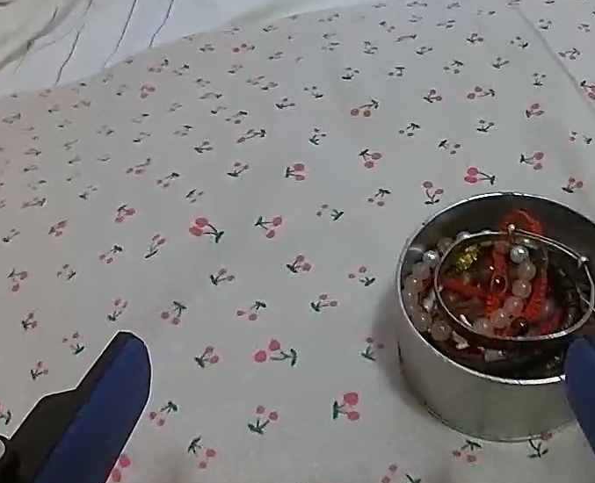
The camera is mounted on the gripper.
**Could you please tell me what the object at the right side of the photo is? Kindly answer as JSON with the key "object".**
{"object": "metal tin holding jewellery"}

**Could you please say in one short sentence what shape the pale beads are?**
The pale beads are round.

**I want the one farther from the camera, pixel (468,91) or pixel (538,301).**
pixel (468,91)

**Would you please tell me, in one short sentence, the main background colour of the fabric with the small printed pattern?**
The fabric's background is white.

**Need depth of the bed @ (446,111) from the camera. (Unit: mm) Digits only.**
338

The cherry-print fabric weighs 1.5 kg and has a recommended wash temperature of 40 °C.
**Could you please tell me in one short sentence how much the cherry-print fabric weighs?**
The cherry-print fabric weighs 1.5 kg.

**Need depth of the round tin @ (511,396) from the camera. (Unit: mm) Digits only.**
175

